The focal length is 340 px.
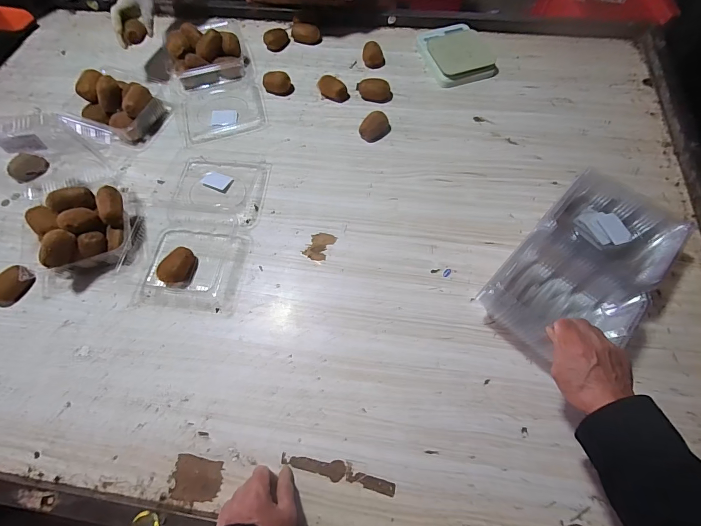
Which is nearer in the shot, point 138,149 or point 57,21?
point 138,149

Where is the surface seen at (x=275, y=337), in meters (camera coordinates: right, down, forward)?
(-0.132, 0.132, 0.606)

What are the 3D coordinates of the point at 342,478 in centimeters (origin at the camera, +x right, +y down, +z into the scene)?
(-1.1, 32.3, 51.4)

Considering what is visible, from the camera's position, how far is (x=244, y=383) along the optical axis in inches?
22.52

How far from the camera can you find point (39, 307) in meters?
0.648

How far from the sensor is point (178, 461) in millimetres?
535

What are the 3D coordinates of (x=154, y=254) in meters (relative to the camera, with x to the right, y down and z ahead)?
(-0.391, -0.018, 0.685)

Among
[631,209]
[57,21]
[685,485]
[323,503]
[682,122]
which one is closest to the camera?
[685,485]

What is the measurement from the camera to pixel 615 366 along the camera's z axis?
410mm

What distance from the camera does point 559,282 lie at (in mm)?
571

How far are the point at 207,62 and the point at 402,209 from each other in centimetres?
61.5

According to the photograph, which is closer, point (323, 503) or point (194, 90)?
point (323, 503)

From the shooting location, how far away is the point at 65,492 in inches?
19.69

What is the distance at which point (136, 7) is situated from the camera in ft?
2.555

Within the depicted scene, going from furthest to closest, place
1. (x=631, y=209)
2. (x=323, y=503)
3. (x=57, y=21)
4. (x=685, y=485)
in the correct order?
(x=57, y=21)
(x=631, y=209)
(x=323, y=503)
(x=685, y=485)

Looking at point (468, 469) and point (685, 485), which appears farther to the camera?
point (468, 469)

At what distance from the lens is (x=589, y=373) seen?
410 millimetres

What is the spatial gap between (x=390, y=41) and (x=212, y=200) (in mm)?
628

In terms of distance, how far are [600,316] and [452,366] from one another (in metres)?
0.247

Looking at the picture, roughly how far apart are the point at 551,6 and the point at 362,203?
4.042 feet

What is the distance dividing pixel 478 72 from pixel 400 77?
0.598 feet

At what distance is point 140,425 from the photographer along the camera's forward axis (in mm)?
557

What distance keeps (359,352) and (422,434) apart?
0.519ft
